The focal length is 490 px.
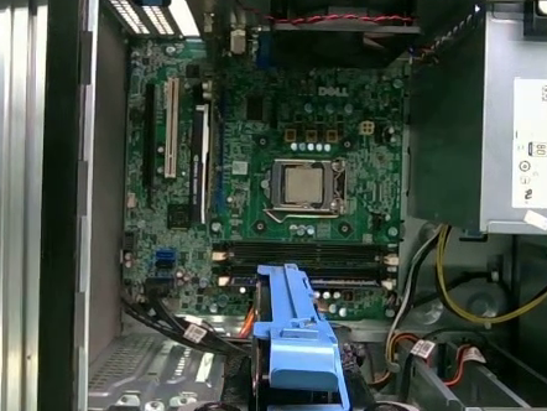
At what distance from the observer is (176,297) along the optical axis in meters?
0.43

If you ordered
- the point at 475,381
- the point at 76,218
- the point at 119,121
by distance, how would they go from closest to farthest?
the point at 76,218
the point at 475,381
the point at 119,121

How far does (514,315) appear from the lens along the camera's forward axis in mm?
382

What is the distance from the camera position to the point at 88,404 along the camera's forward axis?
297 mm

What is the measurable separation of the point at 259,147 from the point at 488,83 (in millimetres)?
199

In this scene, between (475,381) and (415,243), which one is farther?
(415,243)

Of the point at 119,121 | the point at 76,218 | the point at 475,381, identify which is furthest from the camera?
the point at 119,121

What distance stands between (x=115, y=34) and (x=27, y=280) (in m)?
0.24

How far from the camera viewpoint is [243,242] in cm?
43.0

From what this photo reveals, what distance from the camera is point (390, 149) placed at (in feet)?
1.43

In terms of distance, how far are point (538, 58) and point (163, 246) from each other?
1.038 ft

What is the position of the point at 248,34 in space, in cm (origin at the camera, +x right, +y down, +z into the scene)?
(-2.2, -14.6, 40.9)

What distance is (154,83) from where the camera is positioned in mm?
422

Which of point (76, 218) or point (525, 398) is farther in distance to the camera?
point (525, 398)

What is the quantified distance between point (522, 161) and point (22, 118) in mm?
412

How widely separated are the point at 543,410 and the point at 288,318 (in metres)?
0.23

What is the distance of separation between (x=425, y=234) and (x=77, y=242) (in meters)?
0.30

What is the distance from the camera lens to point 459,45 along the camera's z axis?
0.33m

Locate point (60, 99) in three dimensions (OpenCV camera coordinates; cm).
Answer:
(-12.1, -6.0, 27.3)

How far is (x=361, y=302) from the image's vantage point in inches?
17.31

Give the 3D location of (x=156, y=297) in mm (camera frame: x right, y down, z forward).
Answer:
(-90, 71, 378)

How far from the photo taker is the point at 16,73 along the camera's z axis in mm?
439

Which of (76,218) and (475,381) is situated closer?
(76,218)
